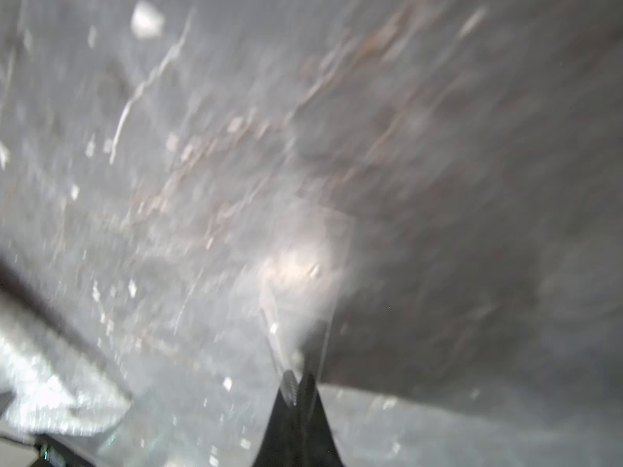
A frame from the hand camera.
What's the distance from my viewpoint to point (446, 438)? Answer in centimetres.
8.6 cm.
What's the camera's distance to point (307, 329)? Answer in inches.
Close to 3.5 in.
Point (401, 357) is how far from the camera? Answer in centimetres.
It's about 7.9 cm away.
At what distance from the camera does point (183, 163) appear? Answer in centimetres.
7.9 cm.
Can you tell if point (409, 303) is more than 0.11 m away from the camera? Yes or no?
no
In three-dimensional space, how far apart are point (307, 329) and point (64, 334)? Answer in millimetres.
About 208 mm apart.
